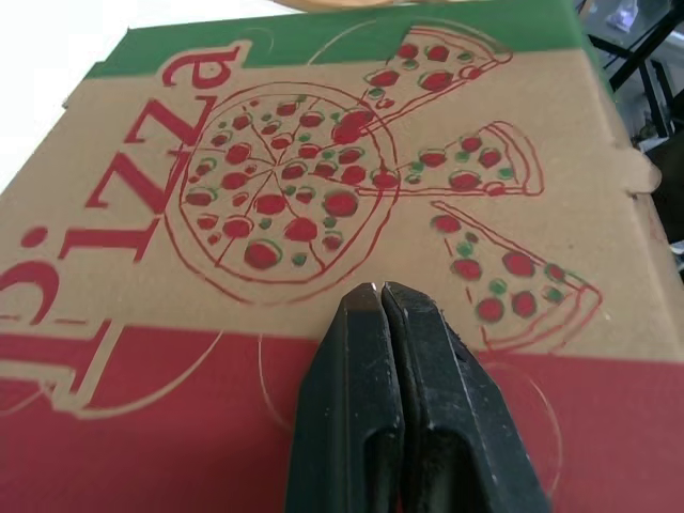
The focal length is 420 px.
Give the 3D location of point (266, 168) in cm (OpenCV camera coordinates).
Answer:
(-2.6, -3.0, 13.9)

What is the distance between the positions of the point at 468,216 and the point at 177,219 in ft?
0.287

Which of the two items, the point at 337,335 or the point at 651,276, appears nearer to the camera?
the point at 337,335

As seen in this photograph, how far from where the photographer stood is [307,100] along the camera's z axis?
15.5cm

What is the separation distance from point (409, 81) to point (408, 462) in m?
0.131

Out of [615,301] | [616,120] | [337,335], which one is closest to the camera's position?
[337,335]

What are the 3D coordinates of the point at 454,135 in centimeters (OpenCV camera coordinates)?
(3.5, -4.0, 13.3)

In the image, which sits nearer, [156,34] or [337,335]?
[337,335]

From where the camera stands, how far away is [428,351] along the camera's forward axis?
0.068m

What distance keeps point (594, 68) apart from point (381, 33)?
0.079m

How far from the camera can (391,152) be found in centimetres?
13.4

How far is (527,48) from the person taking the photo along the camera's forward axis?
0.150m

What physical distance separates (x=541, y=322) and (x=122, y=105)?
6.83 inches

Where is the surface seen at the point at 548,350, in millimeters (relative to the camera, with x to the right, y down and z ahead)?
(44, 19, 92)

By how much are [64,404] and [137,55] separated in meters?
0.159

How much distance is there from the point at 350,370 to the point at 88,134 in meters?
0.156

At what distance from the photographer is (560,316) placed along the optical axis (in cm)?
9.6

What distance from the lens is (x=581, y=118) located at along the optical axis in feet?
0.421

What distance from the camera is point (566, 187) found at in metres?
0.116

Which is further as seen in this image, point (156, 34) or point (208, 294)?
point (156, 34)

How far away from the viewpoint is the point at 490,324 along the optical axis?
9.7 cm

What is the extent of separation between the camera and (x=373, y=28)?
17.0 centimetres

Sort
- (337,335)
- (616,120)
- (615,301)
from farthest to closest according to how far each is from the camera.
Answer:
(616,120) → (615,301) → (337,335)
